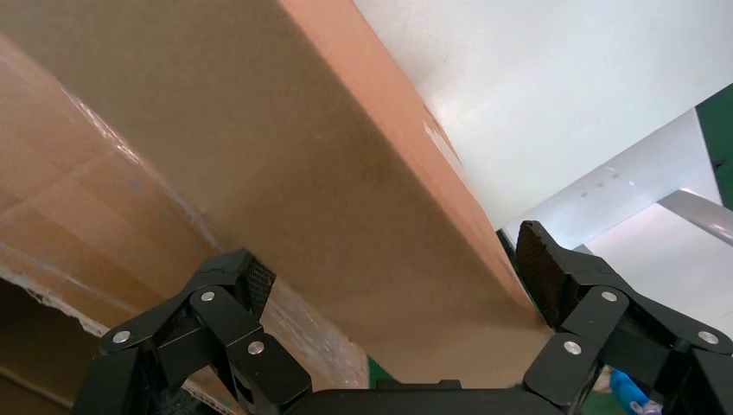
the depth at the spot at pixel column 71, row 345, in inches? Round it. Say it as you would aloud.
Sixteen inches
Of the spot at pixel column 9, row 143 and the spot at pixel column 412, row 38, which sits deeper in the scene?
The spot at pixel column 412, row 38
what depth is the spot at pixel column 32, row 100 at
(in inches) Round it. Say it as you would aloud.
Eight inches
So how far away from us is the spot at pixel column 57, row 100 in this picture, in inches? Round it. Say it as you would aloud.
Eight inches
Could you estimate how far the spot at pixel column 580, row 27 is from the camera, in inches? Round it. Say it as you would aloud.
Thirteen inches
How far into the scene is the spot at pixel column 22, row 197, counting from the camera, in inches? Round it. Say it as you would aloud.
Six inches
